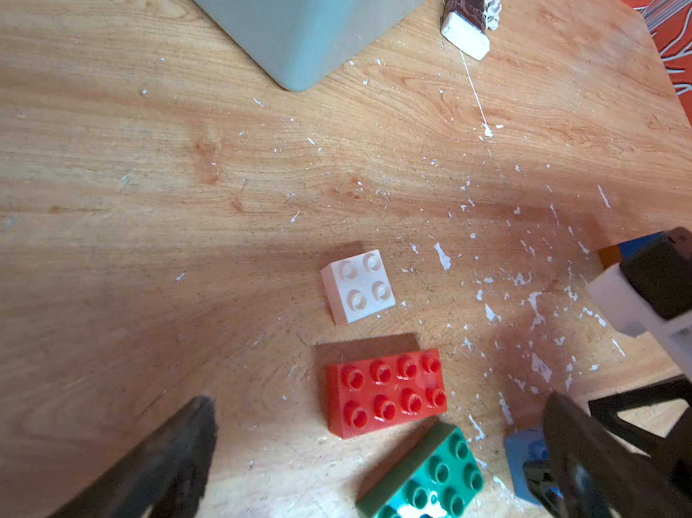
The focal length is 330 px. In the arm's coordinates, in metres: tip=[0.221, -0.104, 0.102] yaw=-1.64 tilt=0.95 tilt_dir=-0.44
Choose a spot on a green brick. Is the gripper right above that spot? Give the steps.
Green brick: pixel (427, 490)
Where the gripper would land: (295, 392)
Error right in the picture ≈ 0.063 m
Error up in the picture ≈ -0.041 m
Picture right, in the arm's axes = (cos(yaw), sin(yaw)) = (cos(-1.64), sin(-1.64)) = (-0.069, -0.998)
Picture up, in the arm's axes = (-sin(yaw), cos(yaw)) = (0.998, -0.069)
Move = error right × picture right + error up × picture up = 0.063 × (-0.069, -0.998) + (-0.041) × (0.998, -0.069) = (-0.045, -0.060) m
Target = tip + move = (0.221, -0.104) + (-0.045, -0.060) = (0.176, -0.164) m
Distance to move = √((-0.045)² + (-0.060)²) = 0.075 m
Lined up (within 0.02 m)? 0.075 ≥ 0.02, so no
